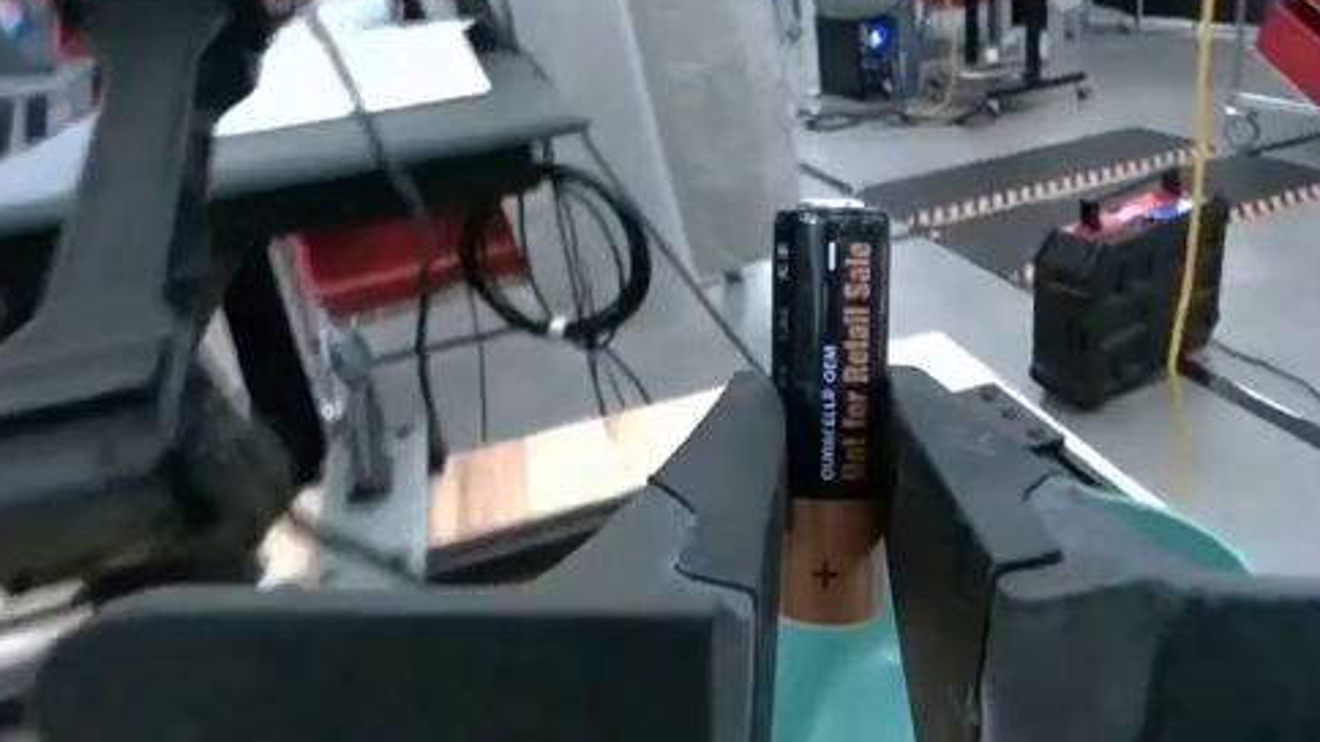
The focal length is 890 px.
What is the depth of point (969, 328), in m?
2.318
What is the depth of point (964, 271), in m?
2.651
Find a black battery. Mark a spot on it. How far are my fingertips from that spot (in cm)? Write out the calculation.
Where the fingertips would meet: at (810, 410), depth ~ 10.9 cm
Black battery: at (830, 233), depth ~ 10.1 cm
Ahead = object depth - fingertip depth = 10.1 - 10.9 = -0.8 cm
Right of the fingertips ~ 0.2 cm
Down from the fingertips ~ -2.2 cm
Distance = sqrt(ahead**2 + right**2 + down**2) = sqrt((-0.8)**2 + 0.2**2 + (-2.2)**2) = 2.3 cm
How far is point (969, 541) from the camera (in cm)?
6.6
